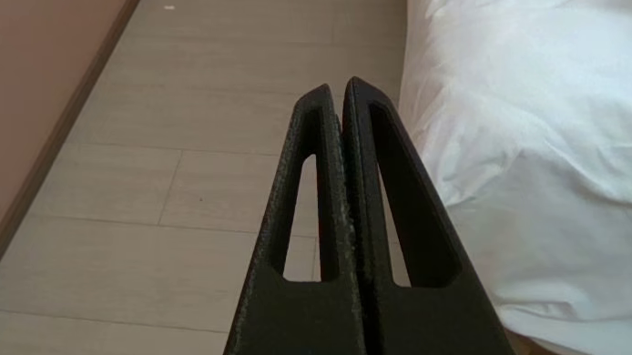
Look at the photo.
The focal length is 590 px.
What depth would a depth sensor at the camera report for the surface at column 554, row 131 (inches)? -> 19.7 inches
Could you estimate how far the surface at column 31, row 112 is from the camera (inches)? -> 42.7 inches
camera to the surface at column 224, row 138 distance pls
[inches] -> 50.1 inches
